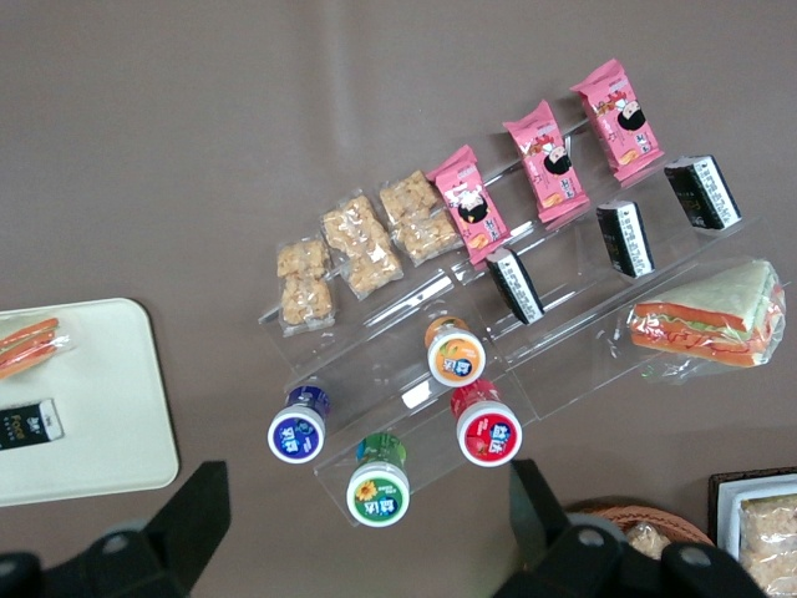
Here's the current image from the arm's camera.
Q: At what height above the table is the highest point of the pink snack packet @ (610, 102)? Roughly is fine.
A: 6 cm
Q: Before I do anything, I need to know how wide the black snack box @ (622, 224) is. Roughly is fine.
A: 4 cm
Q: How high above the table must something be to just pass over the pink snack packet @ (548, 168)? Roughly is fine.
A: 6 cm
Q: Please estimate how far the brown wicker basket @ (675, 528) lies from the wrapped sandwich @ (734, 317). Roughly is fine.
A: 39 cm
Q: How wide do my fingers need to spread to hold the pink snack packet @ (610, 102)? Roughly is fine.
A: 5 cm
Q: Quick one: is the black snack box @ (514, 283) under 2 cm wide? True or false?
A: false
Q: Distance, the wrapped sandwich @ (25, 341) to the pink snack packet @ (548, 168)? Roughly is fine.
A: 66 cm
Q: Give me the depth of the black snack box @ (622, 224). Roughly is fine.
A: 47 cm
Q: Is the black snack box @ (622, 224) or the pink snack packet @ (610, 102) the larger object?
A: the pink snack packet
